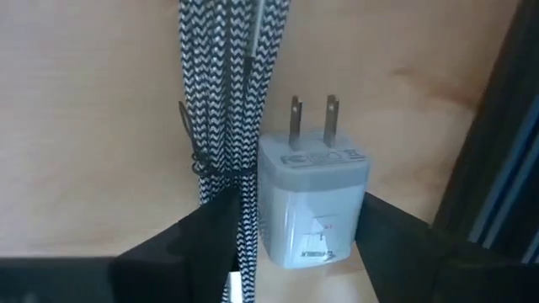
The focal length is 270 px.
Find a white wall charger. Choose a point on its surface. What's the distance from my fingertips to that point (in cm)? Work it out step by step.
Where the fingertips would meet: pixel (293, 197), depth ~ 10.9 cm
White wall charger: pixel (313, 202), depth ~ 8.0 cm
Ahead = object depth - fingertip depth = 8.0 - 10.9 = -2.9 cm
Right of the fingertips ~ 0.3 cm
Down from the fingertips ~ -0.3 cm
Distance = sqrt(ahead**2 + right**2 + down**2) = sqrt((-2.9)**2 + 0.3**2 + (-0.3)**2) = 2.9 cm
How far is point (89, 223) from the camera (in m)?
0.091
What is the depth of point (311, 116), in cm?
9.8
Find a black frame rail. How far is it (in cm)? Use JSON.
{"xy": [497, 151], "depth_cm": 12.2}
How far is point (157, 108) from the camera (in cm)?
8.2
